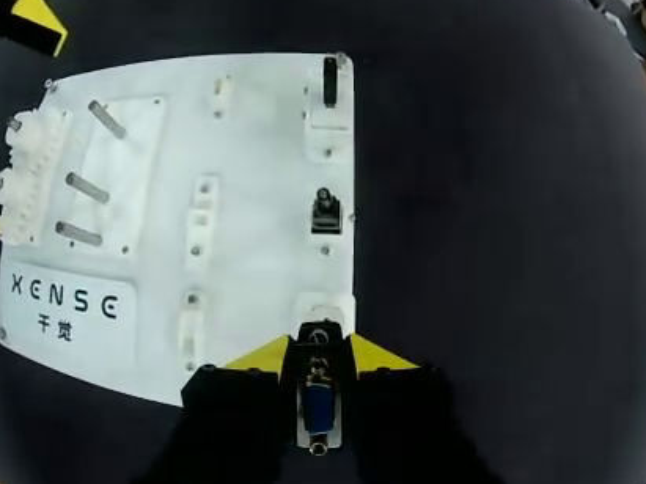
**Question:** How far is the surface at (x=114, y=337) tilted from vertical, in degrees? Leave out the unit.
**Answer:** 87

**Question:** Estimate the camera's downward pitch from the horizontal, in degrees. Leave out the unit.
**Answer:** 79

